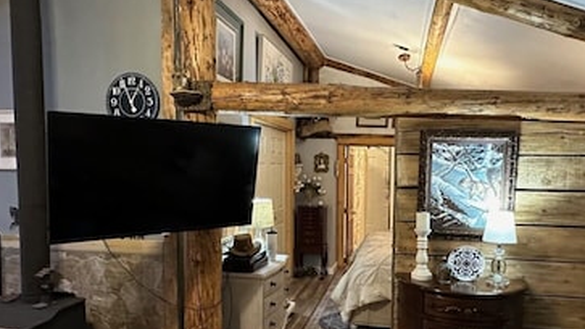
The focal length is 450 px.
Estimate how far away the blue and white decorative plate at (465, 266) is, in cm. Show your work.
Endpoints: (445, 264), (486, 263)
Physical span ≈ 23.6 cm
Span in pixels = √((486 - 445)² + (264 - 263)²) = 41 px
Distance from the camera = focal length × physical span / span in pixels = 450 × 23.6 / 41 = 259.0 cm
